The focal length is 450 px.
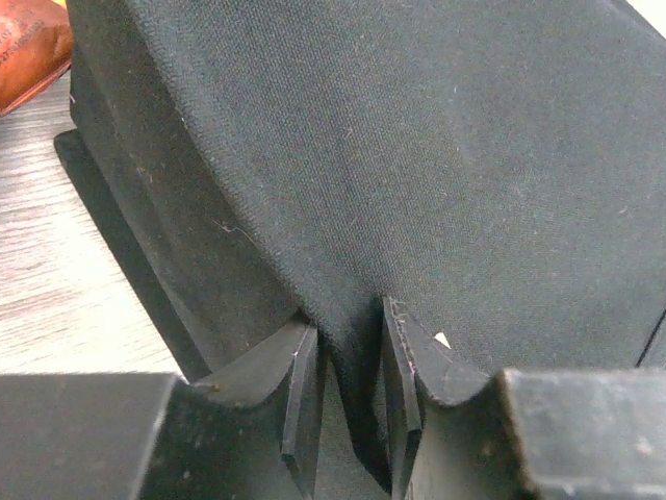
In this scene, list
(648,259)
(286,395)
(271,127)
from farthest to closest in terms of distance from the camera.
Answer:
(648,259) → (271,127) → (286,395)

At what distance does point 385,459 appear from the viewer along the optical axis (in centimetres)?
13.2

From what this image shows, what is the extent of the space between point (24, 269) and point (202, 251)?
0.509 ft

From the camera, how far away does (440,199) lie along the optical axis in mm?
155

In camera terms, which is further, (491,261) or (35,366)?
(35,366)

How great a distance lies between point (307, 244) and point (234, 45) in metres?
0.055

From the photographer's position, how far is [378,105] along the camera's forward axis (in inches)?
5.51

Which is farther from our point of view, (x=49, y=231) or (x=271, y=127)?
(x=49, y=231)

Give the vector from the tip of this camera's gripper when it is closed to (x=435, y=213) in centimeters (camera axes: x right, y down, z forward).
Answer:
(2.9, -3.2, 0.5)

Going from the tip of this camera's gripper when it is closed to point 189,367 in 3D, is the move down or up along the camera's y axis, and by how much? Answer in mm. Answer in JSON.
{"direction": "down", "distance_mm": 50}

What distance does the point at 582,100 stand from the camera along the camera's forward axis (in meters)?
0.201

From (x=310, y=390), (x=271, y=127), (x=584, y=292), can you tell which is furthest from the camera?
(x=584, y=292)

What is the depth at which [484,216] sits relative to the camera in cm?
16.6

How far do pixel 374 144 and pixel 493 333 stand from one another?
3.55 inches

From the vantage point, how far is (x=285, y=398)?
67mm

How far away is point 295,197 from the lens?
125mm

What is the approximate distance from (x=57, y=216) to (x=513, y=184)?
23.5 centimetres

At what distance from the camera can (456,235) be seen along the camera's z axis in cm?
15.9

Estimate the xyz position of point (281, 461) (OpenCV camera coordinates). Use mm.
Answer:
(-7, 29, 61)

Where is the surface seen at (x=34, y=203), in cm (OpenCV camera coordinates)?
(-15.9, -2.5, 24.9)

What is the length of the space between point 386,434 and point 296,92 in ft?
0.336

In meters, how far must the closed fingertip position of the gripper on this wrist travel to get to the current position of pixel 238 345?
0.045

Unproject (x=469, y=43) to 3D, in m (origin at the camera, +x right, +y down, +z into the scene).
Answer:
(0.052, -0.079, 0.167)

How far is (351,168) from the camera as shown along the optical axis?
135 millimetres

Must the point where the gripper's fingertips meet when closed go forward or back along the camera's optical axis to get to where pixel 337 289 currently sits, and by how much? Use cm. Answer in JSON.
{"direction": "back", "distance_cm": 2.1}

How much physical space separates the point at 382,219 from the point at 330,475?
83 mm
